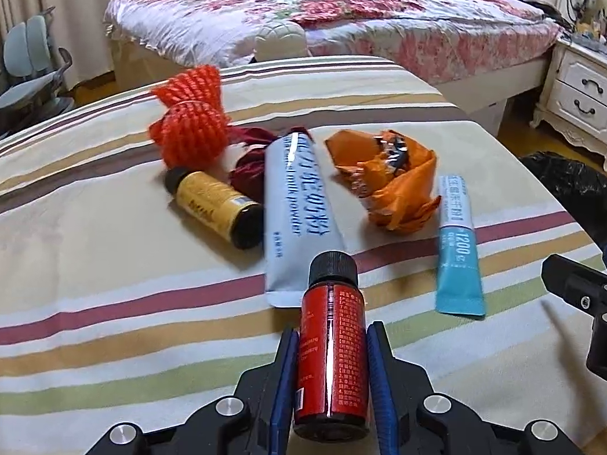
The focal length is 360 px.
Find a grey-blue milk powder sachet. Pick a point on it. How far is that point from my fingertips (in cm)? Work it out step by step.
Where the fingertips would meet: at (331, 343), depth ≈ 13.1 cm
Grey-blue milk powder sachet: at (298, 209), depth ≈ 15.8 cm
Forward = object depth - fingertip depth = 15.8 - 13.1 = 2.7 cm
Right of the fingertips ≈ -1.4 cm
Down from the fingertips ≈ -5.3 cm
Distance = sqrt(forward^2 + right^2 + down^2) = sqrt(2.7^2 + (-1.4)^2 + (-5.3)^2) = 6.1 cm
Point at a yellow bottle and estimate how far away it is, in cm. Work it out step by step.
Location: (214, 209)
Opposite edges: (203, 225), (228, 184)
Apparent size = sqrt((228 - 203)^2 + (225 - 184)^2) = 48 px
True size ≈ 2.3 cm
Distance = focal length * true size / apparent size = 360 * 2.3 / 48 = 17.2 cm
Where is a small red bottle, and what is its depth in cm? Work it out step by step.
Location: (331, 354)
Opposite edges: (298, 345), (366, 348)
Apparent size = sqrt((366 - 298)^2 + (348 - 345)^2) = 68 px
True size ≈ 2.1 cm
Distance = focal length * true size / apparent size = 360 * 2.1 / 68 = 11.1 cm
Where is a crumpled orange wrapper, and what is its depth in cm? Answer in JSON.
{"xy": [388, 186], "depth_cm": 15.6}
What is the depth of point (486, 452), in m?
0.06
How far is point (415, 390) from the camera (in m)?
0.09
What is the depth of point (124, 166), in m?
0.22
